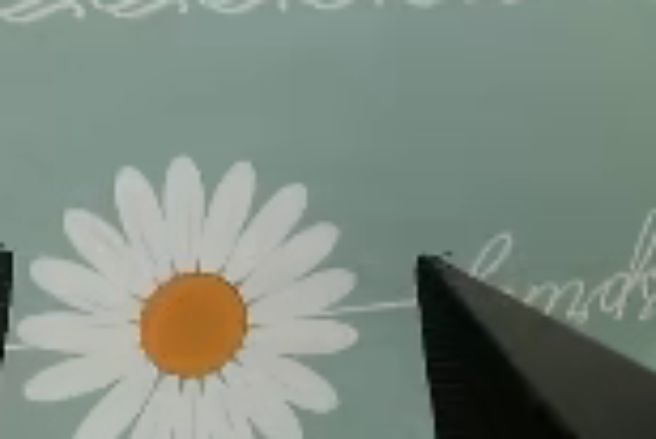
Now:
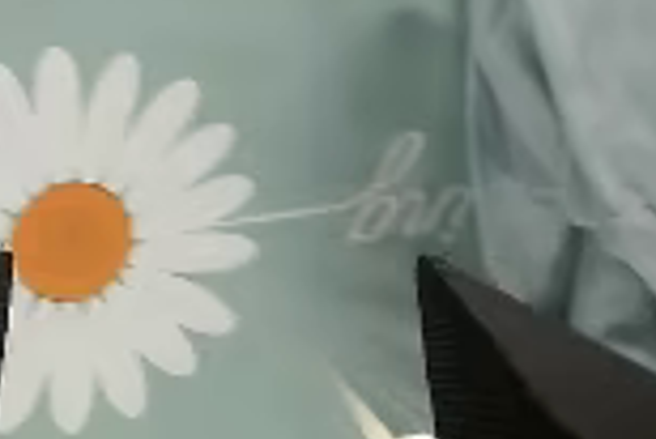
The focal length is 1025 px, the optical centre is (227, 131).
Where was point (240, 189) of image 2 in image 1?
[343, 281]
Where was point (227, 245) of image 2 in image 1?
[332, 331]
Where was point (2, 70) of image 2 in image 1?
[136, 174]
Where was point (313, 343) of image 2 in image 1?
[408, 422]
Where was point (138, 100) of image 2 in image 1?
[253, 201]
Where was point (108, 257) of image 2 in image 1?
[225, 339]
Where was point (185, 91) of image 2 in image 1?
[295, 194]
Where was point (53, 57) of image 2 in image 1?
[180, 163]
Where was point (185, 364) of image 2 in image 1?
[292, 437]
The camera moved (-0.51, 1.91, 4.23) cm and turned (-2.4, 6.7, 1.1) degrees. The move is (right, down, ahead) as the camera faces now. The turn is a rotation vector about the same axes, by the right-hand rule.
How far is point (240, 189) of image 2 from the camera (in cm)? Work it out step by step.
In image 1: (343, 281)
Lens distortion: small
Without the rotation = (343, 281) rotated by (2.4, -6.7, -1.1) degrees = (225, 235)
Parallax in y = 235 − 189 = 46 px
Pixels from centre = 235 − 131 = 104 px
Depth = (focal length × move down − pixels from centre × move ahead) ÷ parallax = (1025 × 1.91 − 104 × 4.23) ÷ 46 = (1957.75 − 439.92) ÷ 46 = 1517.83 ÷ 46 = 33.0 cm
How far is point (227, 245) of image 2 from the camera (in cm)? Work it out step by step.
In image 1: (332, 331)
Lens distortion: small
Without the rotation = (332, 331) rotated by (2.4, -6.7, -1.1) degrees = (215, 285)
Parallax in y = 285 − 245 = 40 px
Pixels from centre = 285 − 131 = 154 px
Depth = (focal length × move down − pixels from centre × move ahead) ÷ parallax = (1025 × 1.91 − 154 × 4.23) ÷ 40 = (1957.75 − 651.42) ÷ 40 = 1306.33 ÷ 40 = 32.7 cm
